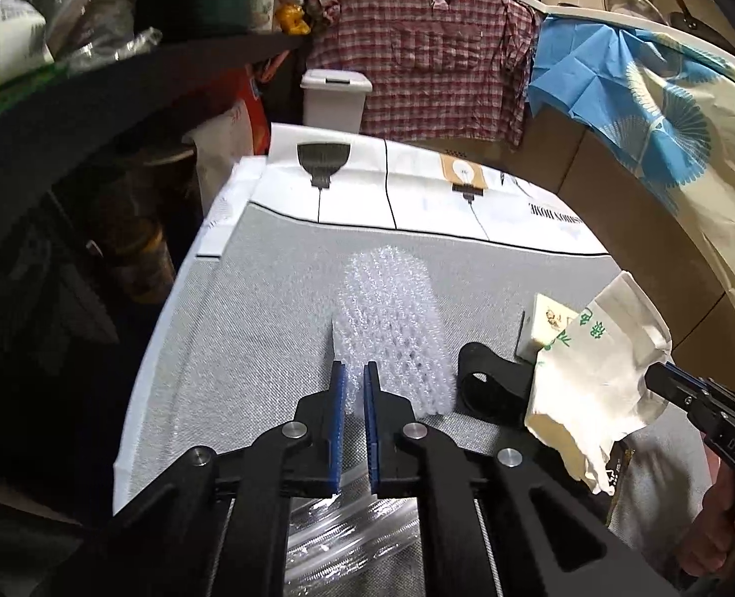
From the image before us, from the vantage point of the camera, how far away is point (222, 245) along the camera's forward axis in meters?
0.212

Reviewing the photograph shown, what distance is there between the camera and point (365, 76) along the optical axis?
81.6 cm

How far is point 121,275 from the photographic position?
252 millimetres

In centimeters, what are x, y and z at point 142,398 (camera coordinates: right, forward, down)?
(-11.8, 12.4, 5.4)

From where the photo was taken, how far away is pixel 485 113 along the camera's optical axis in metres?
0.890

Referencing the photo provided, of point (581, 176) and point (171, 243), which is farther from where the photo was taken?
point (581, 176)

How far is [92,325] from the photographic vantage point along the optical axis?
22.0 centimetres

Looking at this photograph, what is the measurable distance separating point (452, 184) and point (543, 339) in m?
0.209

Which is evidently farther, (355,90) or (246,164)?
(355,90)

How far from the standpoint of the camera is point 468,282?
0.234 metres

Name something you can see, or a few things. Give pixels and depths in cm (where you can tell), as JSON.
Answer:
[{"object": "bag", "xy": [595, 382]}, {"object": "white bubble-wrap sheet", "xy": [390, 317], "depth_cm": 14.7}, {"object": "grey table cloth", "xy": [255, 317], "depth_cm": 16.7}]

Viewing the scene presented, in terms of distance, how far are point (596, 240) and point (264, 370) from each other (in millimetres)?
418

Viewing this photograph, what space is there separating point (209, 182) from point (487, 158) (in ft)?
3.601

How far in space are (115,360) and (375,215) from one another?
0.314 meters

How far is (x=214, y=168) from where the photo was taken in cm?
36.6

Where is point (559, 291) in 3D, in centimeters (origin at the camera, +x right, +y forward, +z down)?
(18.1, 25.0, -0.6)

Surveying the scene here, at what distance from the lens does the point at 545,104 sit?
74.8 centimetres

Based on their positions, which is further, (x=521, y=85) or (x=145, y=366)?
(x=521, y=85)
